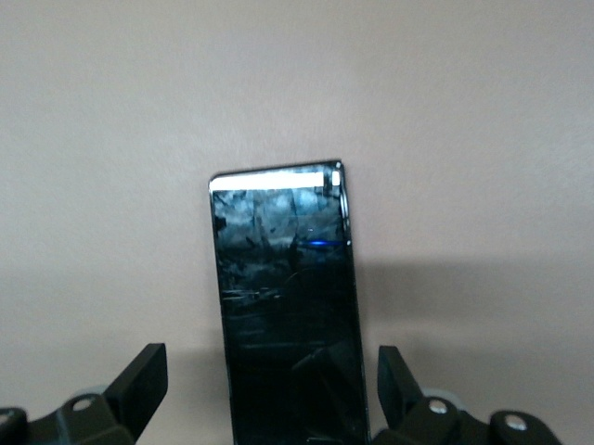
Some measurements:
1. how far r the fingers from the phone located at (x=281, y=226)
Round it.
0.07 m
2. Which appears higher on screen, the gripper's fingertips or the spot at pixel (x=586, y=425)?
the gripper's fingertips
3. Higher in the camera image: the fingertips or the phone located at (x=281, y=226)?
the phone located at (x=281, y=226)
